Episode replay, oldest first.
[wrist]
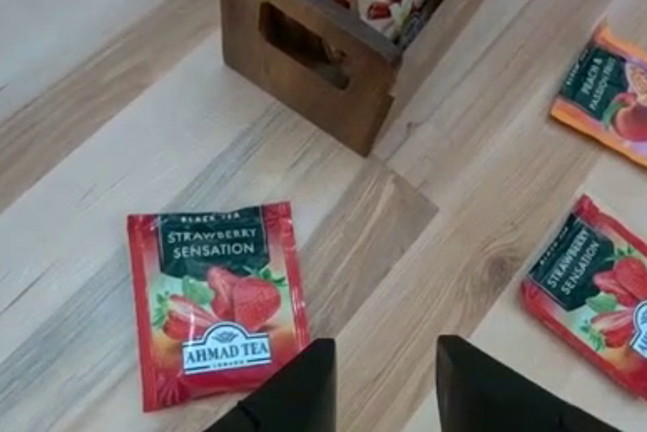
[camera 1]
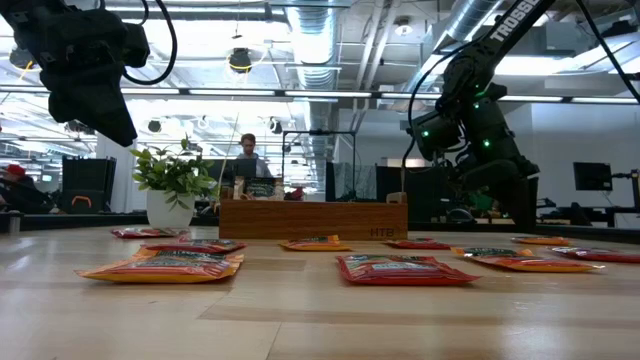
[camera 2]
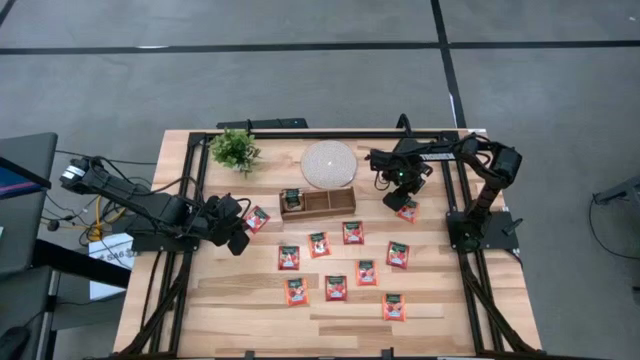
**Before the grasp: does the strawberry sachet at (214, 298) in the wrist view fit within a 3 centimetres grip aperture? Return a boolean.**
false

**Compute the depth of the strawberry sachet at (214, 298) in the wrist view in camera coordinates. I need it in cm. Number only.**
20.8

